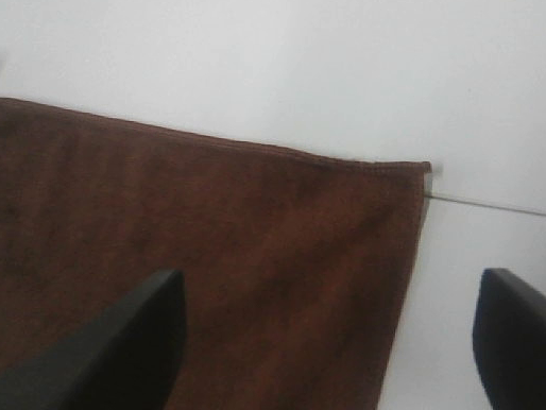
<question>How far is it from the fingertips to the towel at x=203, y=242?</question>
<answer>approximately 5 inches</answer>
